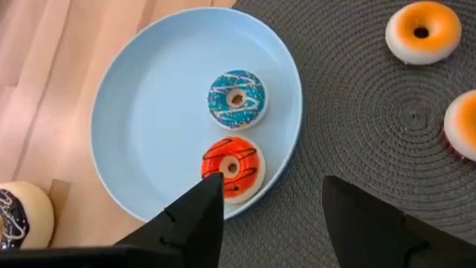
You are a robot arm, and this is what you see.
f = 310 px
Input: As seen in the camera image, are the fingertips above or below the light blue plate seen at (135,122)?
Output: below
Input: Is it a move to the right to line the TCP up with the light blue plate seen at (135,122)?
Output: no
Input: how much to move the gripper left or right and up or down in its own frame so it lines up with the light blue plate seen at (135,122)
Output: left by 4.5 inches / down by 1.1 inches
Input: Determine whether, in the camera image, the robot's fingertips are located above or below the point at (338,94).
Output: below
